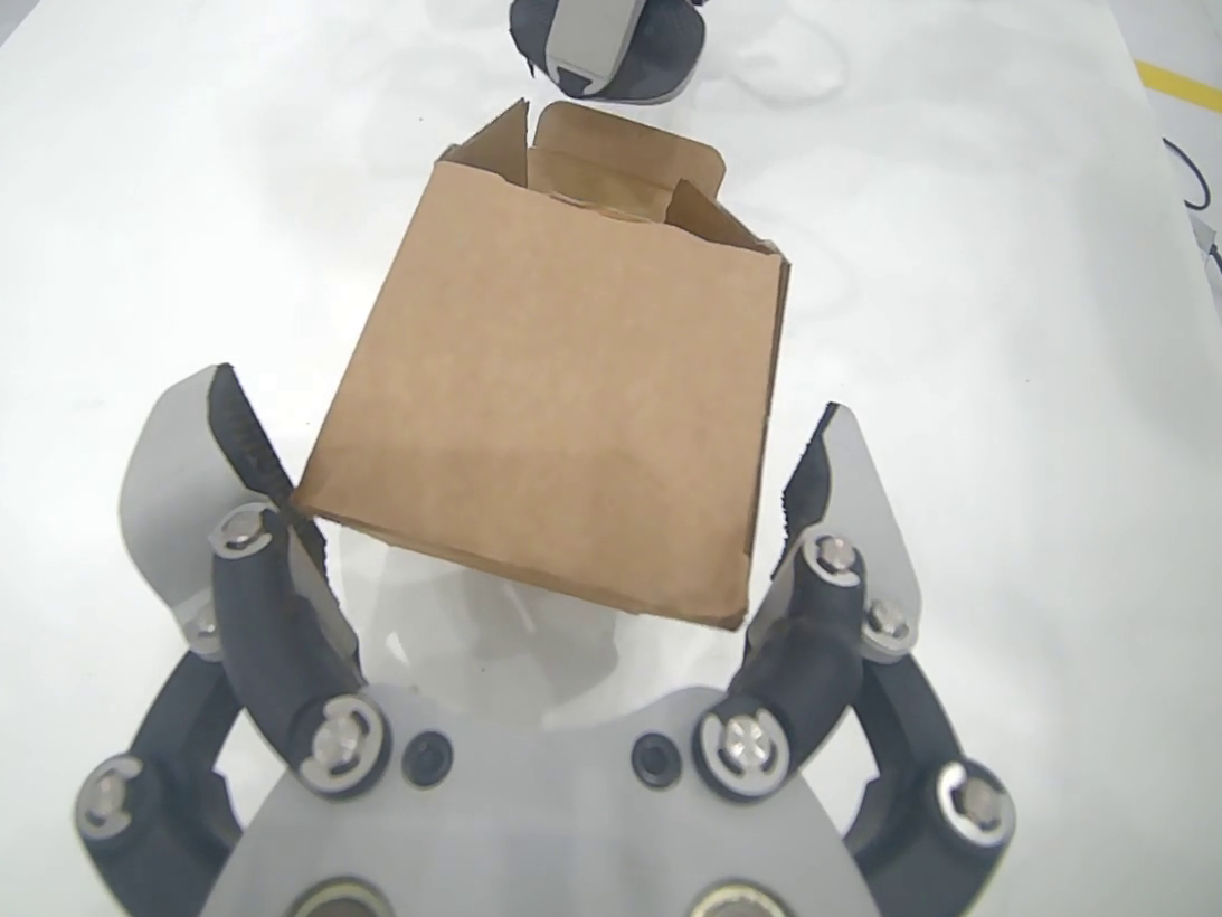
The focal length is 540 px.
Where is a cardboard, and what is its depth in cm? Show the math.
Pixel: (553, 399)
Opposite edges: (379, 294), (768, 406)
Size in pixels = sqrt((768 - 379)**2 + (406 - 294)**2) = 405 px
Real size ~ 8.1 cm
Distance from the camera = focal length * real size / size in pixels = 540 * 8.1 / 405 = 10.8 cm
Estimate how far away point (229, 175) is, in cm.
21.1
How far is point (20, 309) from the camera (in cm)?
18.3
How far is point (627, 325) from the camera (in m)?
0.109
